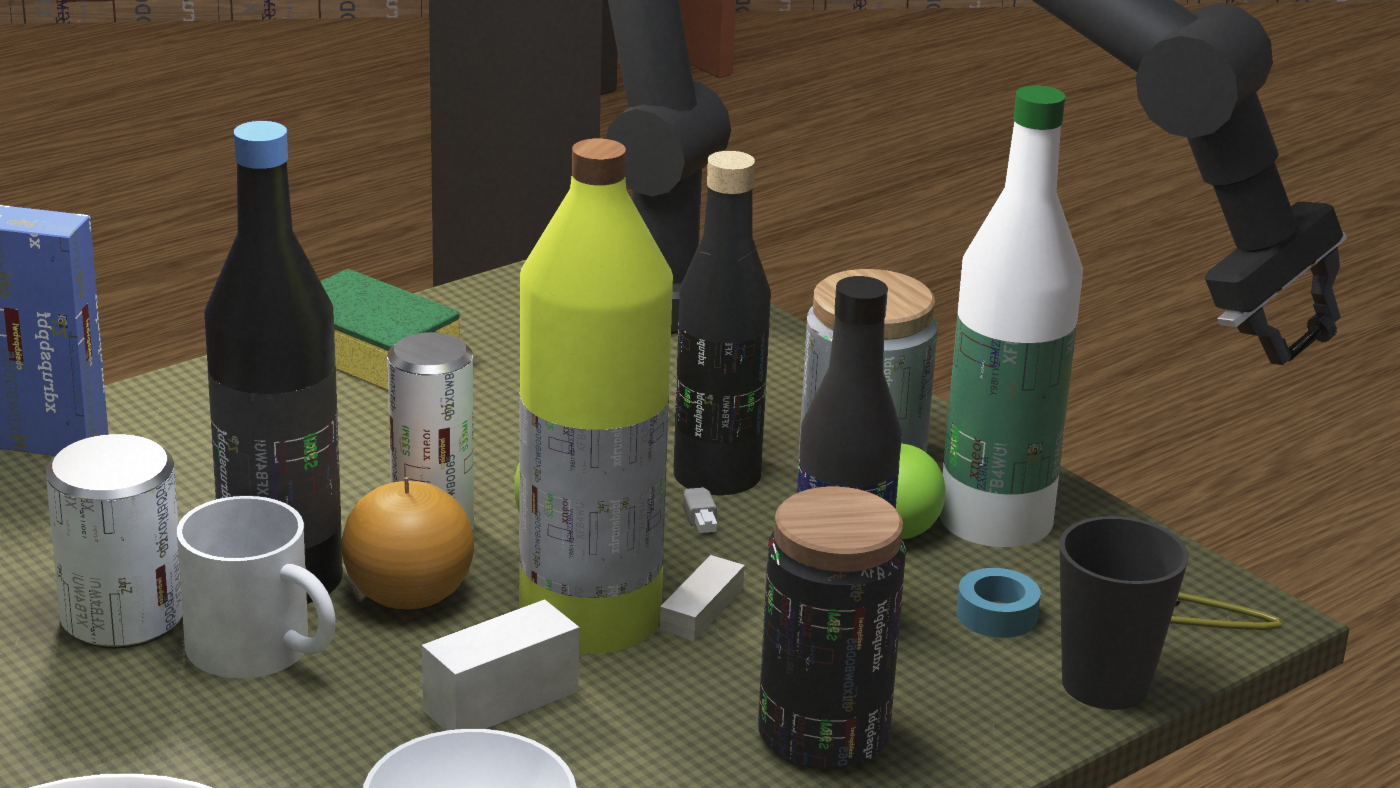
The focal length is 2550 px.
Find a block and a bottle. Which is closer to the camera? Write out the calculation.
Block: at (500, 668), depth ≈ 145.9 cm
Bottle: at (723, 341), depth ≈ 165.9 cm
Depths: 145.9 < 165.9
Closer: block
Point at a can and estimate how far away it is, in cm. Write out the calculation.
Position in the image: (115, 540)
Edge pixels: (107, 435), (122, 647)
Apparent size = sqrt((122 - 107)^2 + (647 - 435)^2) = 213 px
Physical size ≈ 12.6 cm
Depth = focal length * physical size / apparent size = 2550 * 12.6 / 213 = 150.8 cm
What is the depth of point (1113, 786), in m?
2.824
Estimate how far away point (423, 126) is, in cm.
442.2
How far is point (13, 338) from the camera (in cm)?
169.0
